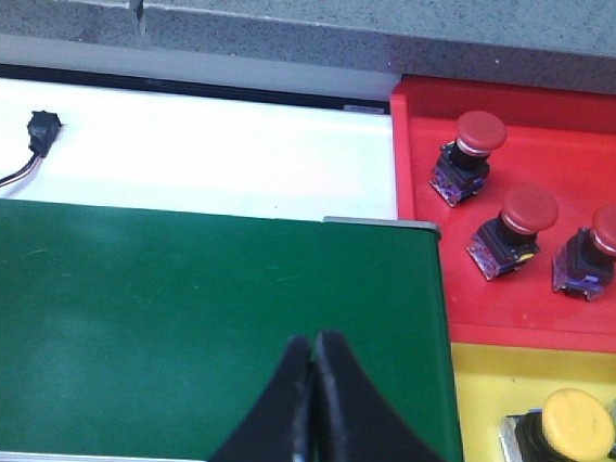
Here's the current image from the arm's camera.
in the picture how much farther away pixel <524, 106> is than pixel <524, 307>
Roughly is fine.
8 centimeters
camera distance: pixel <105, 138> less than pixel <146, 449>? Return a boolean.
false
What's the range from the camera to pixel <467, 461>? Roughly is fine.
34 centimeters
How far away does pixel <516, 201> sit from the point where this was shot? Roughly is fine.
36 centimeters
In this picture, how far from the camera is pixel <605, 149>? Roughly is fine.
50 centimeters
Quick check: how far is pixel <524, 106> from pixel <605, 149>? Roughly is fine.
9 centimeters
I want to know how far pixel <467, 461> is from pixel <524, 307>. Roughly is fine.
12 centimeters
